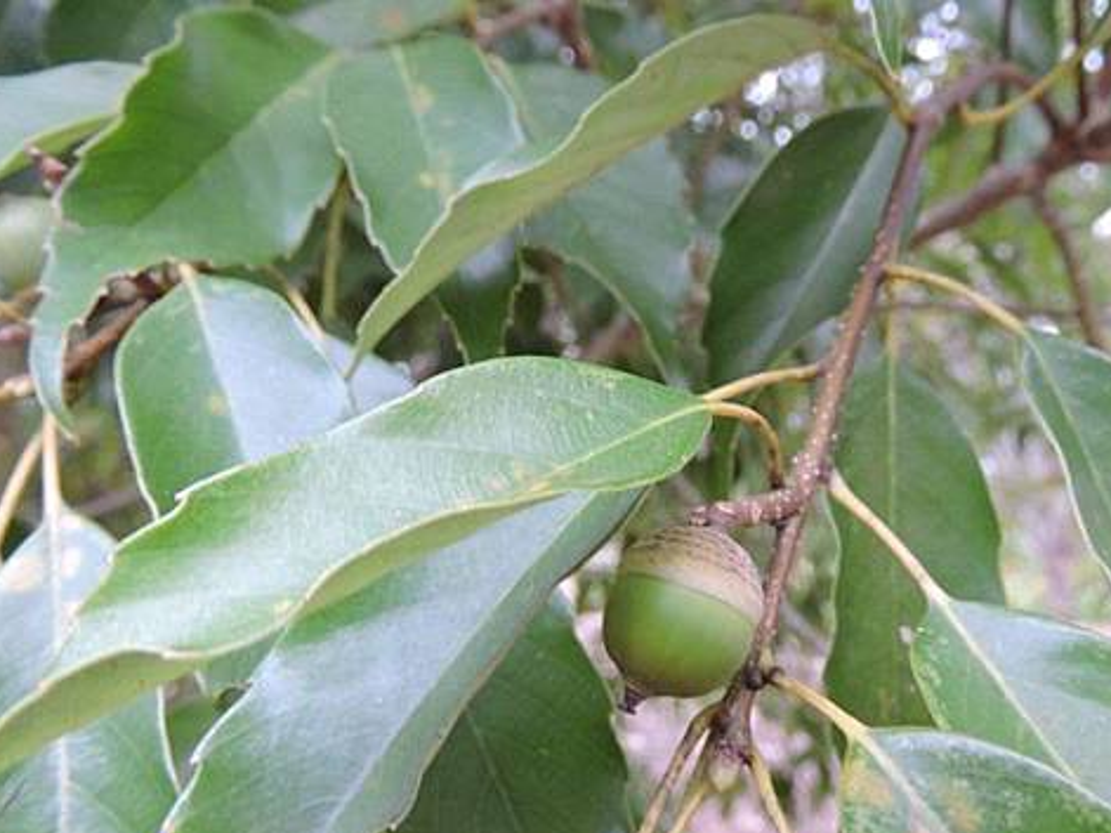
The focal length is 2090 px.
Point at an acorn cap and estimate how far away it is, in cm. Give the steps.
Pixel: (699, 565)
Edge pixels: (633, 543), (763, 588)
Span in the image = sqrt((763 - 633)^2 + (588 - 543)^2) = 138 px
Actual span: about 1.5 cm
Distance from the camera = focal length * actual span / span in the image = 2090 * 1.5 / 138 = 22.7 cm
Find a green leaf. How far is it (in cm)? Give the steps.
Pixel: (593, 147)
Edge pixels: (357, 340), (800, 20)
Span in the image = sqrt((800 - 357)^2 + (340 - 20)^2) = 546 px
Actual span: about 6.3 cm
Distance from the camera = focal length * actual span / span in the image = 2090 * 6.3 / 546 = 24.1 cm
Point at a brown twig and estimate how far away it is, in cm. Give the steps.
Pixel: (824, 414)
Edge pixels: (720, 753), (975, 69)
Span in the image = sqrt((975 - 720)^2 + (753 - 69)^2) = 730 px
Actual span: about 8.4 cm
Distance from the camera = focal length * actual span / span in the image = 2090 * 8.4 / 730 = 24.0 cm
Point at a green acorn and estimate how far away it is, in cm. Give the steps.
Pixel: (682, 612)
Edge pixels: (647, 694), (718, 532)
Span in the image = sqrt((718 - 647)^2 + (694 - 532)^2) = 177 px
Actual span: about 1.9 cm
Distance from the camera = focal length * actual span / span in the image = 2090 * 1.9 / 177 = 22.4 cm
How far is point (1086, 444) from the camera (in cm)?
26.9
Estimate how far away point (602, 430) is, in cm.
20.9
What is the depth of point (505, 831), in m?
0.255
